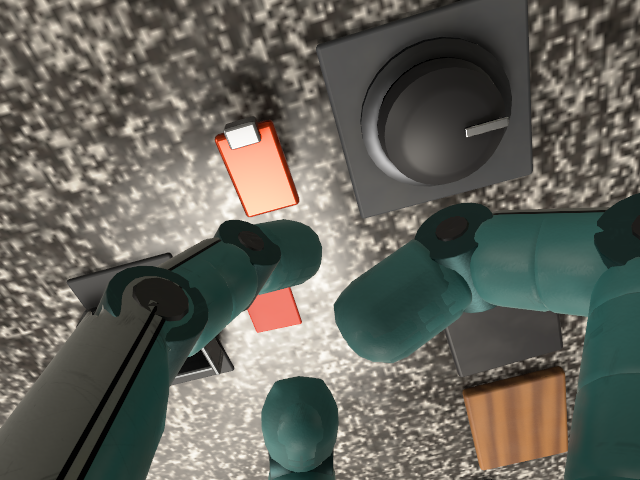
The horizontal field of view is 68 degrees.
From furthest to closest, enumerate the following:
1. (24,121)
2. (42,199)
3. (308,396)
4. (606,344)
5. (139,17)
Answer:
(42,199) → (24,121) → (139,17) → (308,396) → (606,344)

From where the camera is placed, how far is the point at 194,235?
36.9 centimetres

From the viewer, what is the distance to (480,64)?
11.65 inches

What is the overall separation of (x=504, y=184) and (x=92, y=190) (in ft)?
0.992

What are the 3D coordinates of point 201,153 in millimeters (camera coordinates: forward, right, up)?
(333, -82, 60)

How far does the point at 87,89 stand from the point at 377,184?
202 mm

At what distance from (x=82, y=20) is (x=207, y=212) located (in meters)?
0.144

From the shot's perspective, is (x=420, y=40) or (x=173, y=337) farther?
(x=420, y=40)

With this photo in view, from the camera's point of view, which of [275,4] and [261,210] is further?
[261,210]

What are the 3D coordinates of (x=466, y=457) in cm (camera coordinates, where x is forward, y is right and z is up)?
(55.2, 16.9, -25.1)

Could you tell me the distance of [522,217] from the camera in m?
0.089

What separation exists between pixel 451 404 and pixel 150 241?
34.2 cm

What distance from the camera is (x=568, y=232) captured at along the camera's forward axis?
0.262ft

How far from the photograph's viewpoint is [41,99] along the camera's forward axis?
0.307 m

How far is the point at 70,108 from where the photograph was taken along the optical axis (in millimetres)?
311

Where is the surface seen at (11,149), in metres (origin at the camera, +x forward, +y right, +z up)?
(0.324, -0.209, 0.061)

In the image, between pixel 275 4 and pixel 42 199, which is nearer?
pixel 275 4

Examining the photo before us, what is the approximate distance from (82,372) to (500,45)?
0.307m

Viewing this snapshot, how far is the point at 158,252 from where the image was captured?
0.375 metres

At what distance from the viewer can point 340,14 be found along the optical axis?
0.948 feet

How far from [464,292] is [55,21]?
29.9 centimetres

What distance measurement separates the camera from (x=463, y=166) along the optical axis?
0.999 ft

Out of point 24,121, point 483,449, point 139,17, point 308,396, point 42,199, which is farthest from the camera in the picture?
point 483,449
